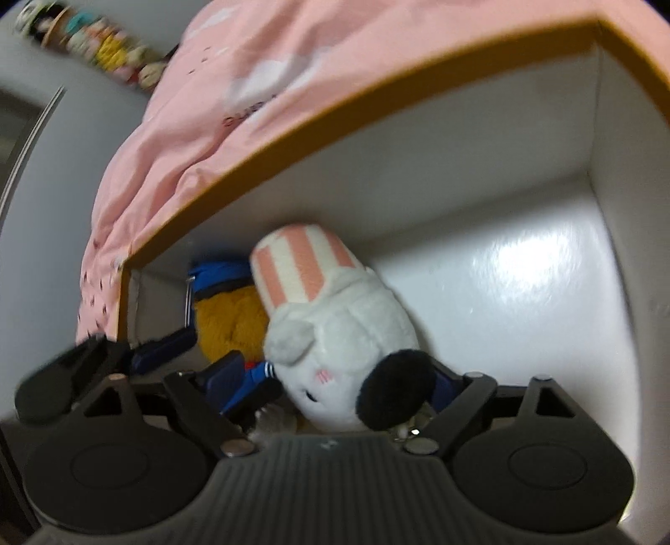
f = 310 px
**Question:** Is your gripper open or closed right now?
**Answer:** My gripper is open.

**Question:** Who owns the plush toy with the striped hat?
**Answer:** I can't tell who owns it from this photo.

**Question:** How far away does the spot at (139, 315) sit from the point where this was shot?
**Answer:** I'd say 19.7 centimeters.

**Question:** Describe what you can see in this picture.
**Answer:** My black gripper is over a white-lined box holding soft toys, including a white dog-like plush with a black ear and a striped hat, with pink fabric beside the box and more toys in the background.

